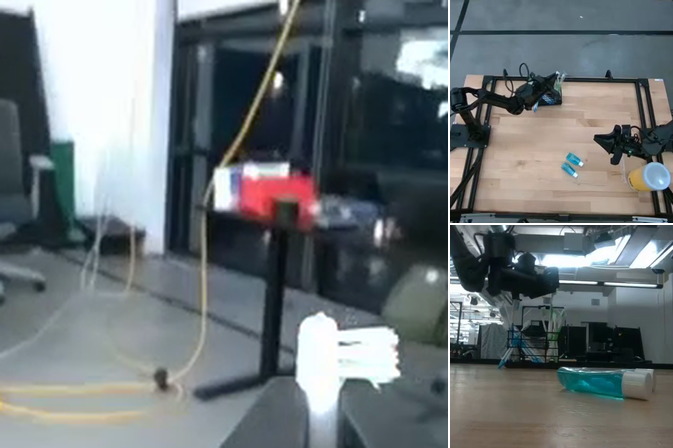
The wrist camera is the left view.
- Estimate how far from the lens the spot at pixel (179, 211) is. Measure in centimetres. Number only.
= 539
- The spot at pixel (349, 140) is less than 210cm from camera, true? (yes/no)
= No.
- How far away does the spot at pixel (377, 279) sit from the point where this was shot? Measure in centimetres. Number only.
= 402
